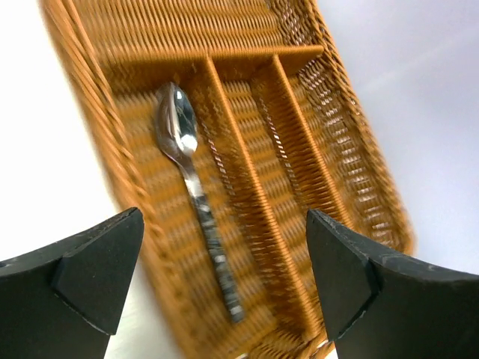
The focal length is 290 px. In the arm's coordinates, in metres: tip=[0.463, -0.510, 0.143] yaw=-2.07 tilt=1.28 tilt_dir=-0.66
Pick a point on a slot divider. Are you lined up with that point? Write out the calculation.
Slot divider: pixel (265, 218)
Where the gripper would land if it went straight down: (165, 241)
Offset right in the image ≈ 0.076 m
Offset up in the image ≈ 0.021 m
Image right, in the arm's axes = (cos(yaw), sin(yaw)) = (cos(-2.07), sin(-2.07)) = (-0.479, -0.878)
Image up, in the arm's axes = (-sin(yaw), cos(yaw)) = (0.878, -0.479)
Move = offset right · image right + offset up · image up = 0.076 · (-0.479, -0.878) + 0.021 · (0.878, -0.479) = (-0.018, -0.077) m
Target = tip + move = (0.463, -0.510) + (-0.018, -0.077) = (0.445, -0.587) m
Distance to move = √((-0.018)² + (-0.077)²) = 0.079 m
Lined up (within 0.02 m)? 0.079 ≥ 0.02, so no
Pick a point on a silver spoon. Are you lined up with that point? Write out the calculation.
Silver spoon: pixel (175, 120)
Where the gripper would land if it went straight down: (165, 241)
Offset right in the image ≈ -0.007 m, ignoring height (the point only appears right of the landing spot because of the viewpoint)
Offset up in the image ≈ 0.099 m
Image right, in the arm's axes = (cos(yaw), sin(yaw)) = (cos(-2.07), sin(-2.07)) = (-0.479, -0.878)
Image up, in the arm's axes = (-sin(yaw), cos(yaw)) = (0.878, -0.479)
Move = offset right · image right + offset up · image up = -0.007 · (-0.479, -0.878) + 0.099 · (0.878, -0.479) = (0.090, -0.041) m
Target = tip + move = (0.463, -0.510) + (0.090, -0.041) = (0.553, -0.551) m
Distance to move = √(0.090² + (-0.041)²) = 0.099 m
Lined up (within 0.02 m)? 0.099 ≥ 0.02, so no
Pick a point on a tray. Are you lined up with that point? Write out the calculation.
Tray: pixel (288, 147)
Where the gripper would land if it went straight down: (165, 241)
Offset right in the image ≈ 0.125 m
Offset up in the image ≈ 0.110 m
Image right, in the arm's axes = (cos(yaw), sin(yaw)) = (cos(-2.07), sin(-2.07)) = (-0.479, -0.878)
Image up, in the arm's axes = (-sin(yaw), cos(yaw)) = (0.878, -0.479)
Move = offset right · image right + offset up · image up = 0.125 · (-0.479, -0.878) + 0.110 · (0.878, -0.479) = (0.037, -0.162) m
Target = tip + move = (0.463, -0.510) + (0.037, -0.162) = (0.500, -0.672) m
Distance to move = √(0.037² + (-0.162)²) = 0.166 m
Lined up (within 0.02 m)? 0.166 ≥ 0.02, so no
